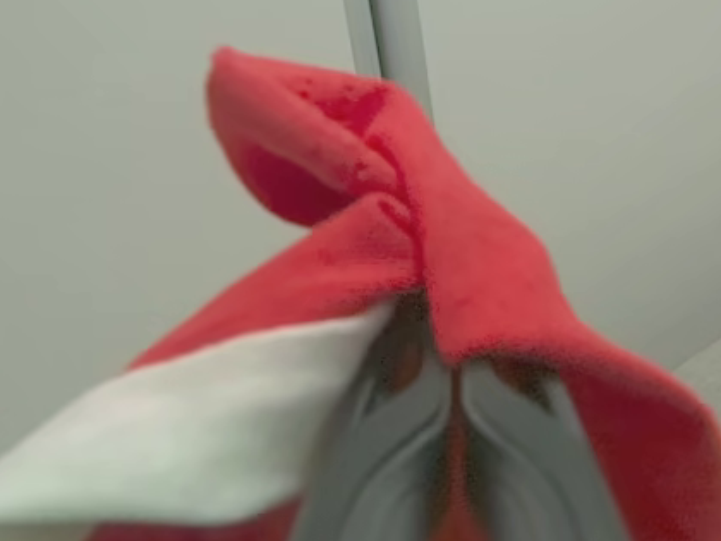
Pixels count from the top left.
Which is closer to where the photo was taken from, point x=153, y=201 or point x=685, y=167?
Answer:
Point x=153, y=201, I think.
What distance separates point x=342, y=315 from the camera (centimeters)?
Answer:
It's about 9.7cm away.
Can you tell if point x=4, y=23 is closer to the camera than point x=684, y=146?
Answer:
Yes
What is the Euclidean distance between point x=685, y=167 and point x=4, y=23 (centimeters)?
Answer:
Somewhere around 77.4cm.
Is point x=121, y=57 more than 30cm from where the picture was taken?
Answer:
Yes
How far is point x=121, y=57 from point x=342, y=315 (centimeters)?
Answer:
About 54.3cm, straight-line.
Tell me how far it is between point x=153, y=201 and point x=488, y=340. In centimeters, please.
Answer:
roughly 57.0cm
